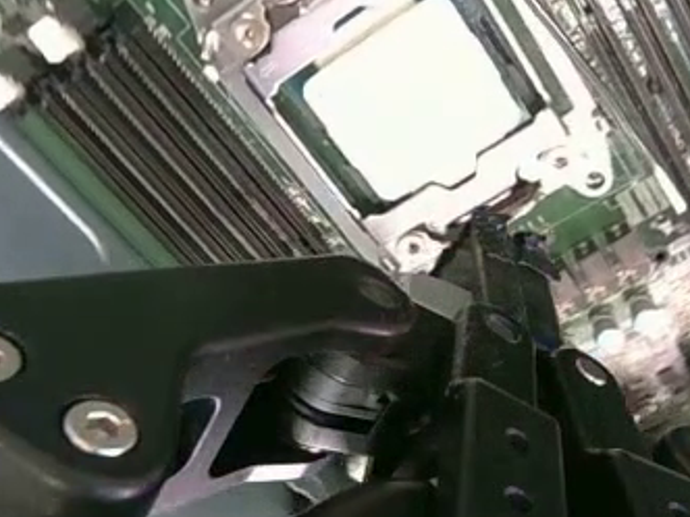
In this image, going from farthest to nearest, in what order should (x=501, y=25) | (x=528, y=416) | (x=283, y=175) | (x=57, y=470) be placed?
(x=283, y=175) → (x=501, y=25) → (x=528, y=416) → (x=57, y=470)

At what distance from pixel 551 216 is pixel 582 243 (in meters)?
0.012

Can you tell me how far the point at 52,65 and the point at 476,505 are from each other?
16.5cm

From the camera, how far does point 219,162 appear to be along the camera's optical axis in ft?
0.737

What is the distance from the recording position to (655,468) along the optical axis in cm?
9.5

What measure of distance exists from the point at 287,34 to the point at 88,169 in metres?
0.068

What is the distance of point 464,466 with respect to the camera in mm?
80

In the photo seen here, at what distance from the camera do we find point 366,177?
0.215 m

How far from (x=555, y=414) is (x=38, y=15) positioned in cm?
16.3

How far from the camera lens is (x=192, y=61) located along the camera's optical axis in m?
0.213

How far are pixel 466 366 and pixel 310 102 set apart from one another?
116 millimetres

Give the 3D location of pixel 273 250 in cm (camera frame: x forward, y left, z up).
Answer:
(23.6, 1.9, 0.2)

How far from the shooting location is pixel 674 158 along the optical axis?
0.211m

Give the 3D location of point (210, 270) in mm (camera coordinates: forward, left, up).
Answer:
(98, 15, -2)

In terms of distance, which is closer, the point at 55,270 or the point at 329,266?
the point at 329,266

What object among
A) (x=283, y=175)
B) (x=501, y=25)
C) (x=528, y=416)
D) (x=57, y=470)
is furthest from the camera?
(x=283, y=175)

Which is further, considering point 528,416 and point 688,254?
point 688,254

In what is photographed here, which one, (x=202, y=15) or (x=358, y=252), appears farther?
(x=358, y=252)

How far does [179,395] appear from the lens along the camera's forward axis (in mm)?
80

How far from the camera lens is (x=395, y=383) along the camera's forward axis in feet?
0.363

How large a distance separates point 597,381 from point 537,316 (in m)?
0.018

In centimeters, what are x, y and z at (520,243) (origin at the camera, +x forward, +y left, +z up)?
(15.5, -3.4, 0.3)

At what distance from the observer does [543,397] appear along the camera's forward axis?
115 mm
